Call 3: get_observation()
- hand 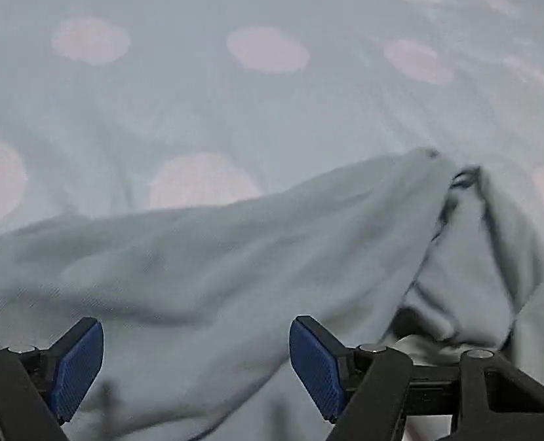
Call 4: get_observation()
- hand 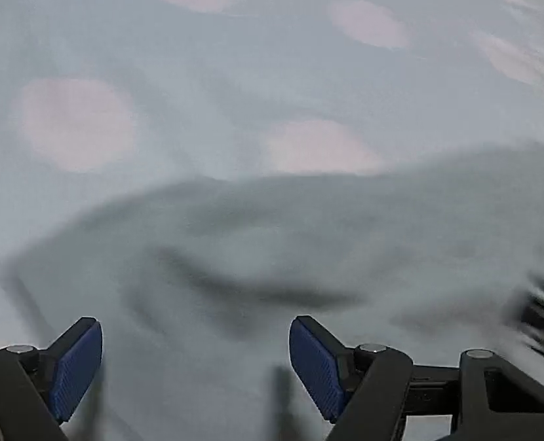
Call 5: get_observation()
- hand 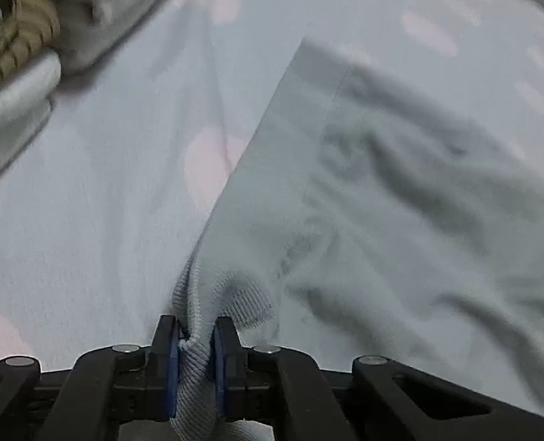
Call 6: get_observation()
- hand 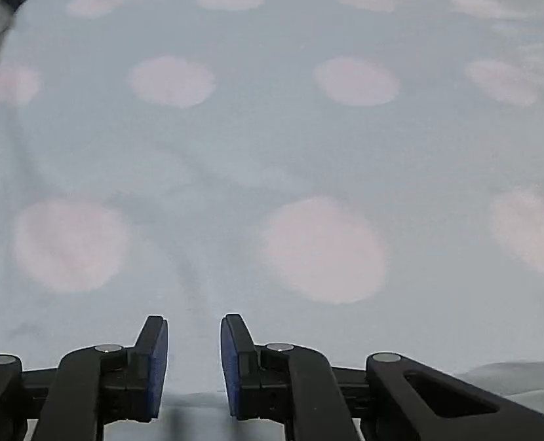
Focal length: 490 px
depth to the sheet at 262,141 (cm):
33.4
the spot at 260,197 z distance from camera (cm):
30.1
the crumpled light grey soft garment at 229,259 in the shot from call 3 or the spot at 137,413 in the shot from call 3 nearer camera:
spot at 137,413 in the shot from call 3
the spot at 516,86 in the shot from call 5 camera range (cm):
48.8
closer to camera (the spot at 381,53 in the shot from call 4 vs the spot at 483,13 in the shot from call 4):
spot at 381,53 in the shot from call 4
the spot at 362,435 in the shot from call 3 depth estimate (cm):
7.2
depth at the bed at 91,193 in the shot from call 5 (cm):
22.3
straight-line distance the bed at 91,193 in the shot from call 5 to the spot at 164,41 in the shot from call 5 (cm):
13.9
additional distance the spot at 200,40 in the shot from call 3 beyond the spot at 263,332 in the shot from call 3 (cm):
18.2
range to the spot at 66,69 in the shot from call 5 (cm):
25.2
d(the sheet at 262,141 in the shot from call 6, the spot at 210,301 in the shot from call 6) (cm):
13.0
